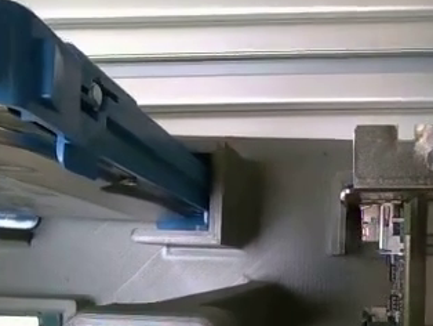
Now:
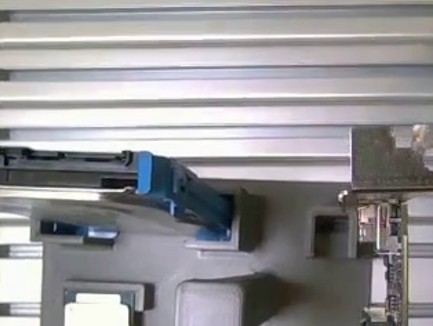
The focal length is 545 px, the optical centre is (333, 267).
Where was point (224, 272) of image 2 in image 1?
[201, 281]
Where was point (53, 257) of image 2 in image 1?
out of view
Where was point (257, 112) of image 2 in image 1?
[251, 34]
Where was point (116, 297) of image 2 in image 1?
[33, 320]
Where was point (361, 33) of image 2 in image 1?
out of view
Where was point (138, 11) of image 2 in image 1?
out of view
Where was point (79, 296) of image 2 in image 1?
out of view
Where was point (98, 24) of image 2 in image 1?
out of view
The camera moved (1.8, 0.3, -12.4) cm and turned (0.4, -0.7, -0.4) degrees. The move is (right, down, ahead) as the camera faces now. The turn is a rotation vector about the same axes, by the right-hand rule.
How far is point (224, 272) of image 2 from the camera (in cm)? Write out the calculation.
In image 1: (201, 281)
Lens distortion: small
Without the rotation = (201, 281) rotated by (-0.4, 0.7, 0.4) degrees = (208, 284)
Disparity in x = 208 - 224 = -16 px
Pixels from centre = 208 - 333 = -125 px
Depth = (focal length * move right - pixels from centre * move ahead) / disparity = (545 * 1.8 - (-125) * (-12.4)) / (-16) = (981 - 1550) / (-16) = -569 / (-16) = 35.6 cm
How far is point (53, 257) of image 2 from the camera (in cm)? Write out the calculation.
In image 1: out of view, so can't triangulate
Estimated depth ~ 35.6 cm
